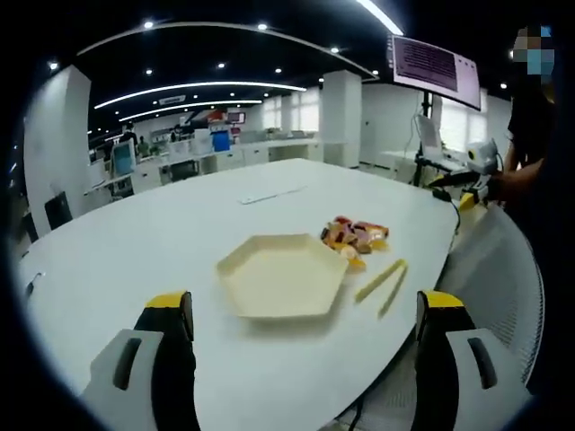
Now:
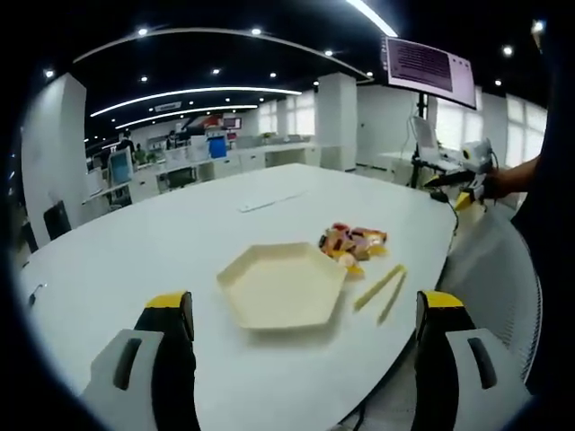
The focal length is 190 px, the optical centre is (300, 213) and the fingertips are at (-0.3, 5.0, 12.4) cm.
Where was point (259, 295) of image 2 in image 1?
[258, 285]
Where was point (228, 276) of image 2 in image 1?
[228, 265]
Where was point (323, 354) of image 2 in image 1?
[322, 345]
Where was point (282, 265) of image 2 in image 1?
[283, 256]
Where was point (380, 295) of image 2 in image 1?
[381, 288]
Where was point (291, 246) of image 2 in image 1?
[292, 237]
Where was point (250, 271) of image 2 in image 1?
[250, 261]
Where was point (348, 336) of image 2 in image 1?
[347, 327]
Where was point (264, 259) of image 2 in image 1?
[265, 249]
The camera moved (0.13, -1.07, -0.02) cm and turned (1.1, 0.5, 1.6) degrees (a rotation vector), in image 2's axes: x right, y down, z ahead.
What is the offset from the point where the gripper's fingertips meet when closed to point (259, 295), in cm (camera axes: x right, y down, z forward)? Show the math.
In image 1: (258, 285)
Lens distortion: small
Without the rotation = (258, 285) rotated by (-1.1, -0.5, -1.6) degrees = (258, 291)
Shift in y = 291 - 295 = -4 px, too small to triangulate
Estimated depth ≈ 28.8 cm
Right of the camera ≈ -6.9 cm
Down from the camera ≈ 13.7 cm
Offset = (right, down, depth) - fingertips = (-6.9, 13.7, 28.8) - (-0.3, 5.0, 12.4) = (-6.6, 8.7, 16.4) cm
Between the fingers? no
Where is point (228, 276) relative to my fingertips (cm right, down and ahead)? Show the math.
In image 1: (228, 265)
Lens distortion: small
Without the rotation = (228, 265) rotated by (-1.1, -0.5, -1.6) degrees = (227, 271)
Shift in y = 271 - 276 = -5 px, too small to triangulate
Estimated depth ≈ 30.8 cm
Right of the camera ≈ -12.8 cm
Down from the camera ≈ 11.2 cm
Offset = (right, down, depth) - fingertips = (-12.8, 11.2, 30.8) - (-0.3, 5.0, 12.4) = (-12.5, 6.2, 18.4) cm
Between the fingers? no
